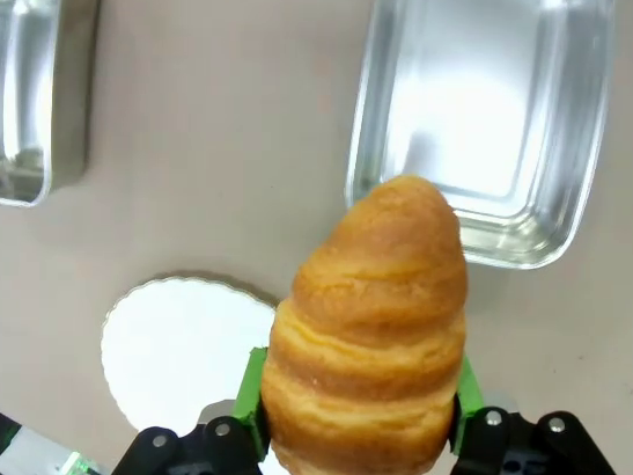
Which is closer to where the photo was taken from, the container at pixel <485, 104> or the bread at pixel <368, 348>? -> bread
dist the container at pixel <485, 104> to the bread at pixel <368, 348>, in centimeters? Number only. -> 19.8
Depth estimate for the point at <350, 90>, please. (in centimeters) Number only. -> 24.9
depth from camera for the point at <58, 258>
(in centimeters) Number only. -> 33.3
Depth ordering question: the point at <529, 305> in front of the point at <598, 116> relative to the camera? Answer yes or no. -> no
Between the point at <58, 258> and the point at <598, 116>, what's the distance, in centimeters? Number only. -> 42.3
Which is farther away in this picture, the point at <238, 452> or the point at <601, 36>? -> point at <601, 36>
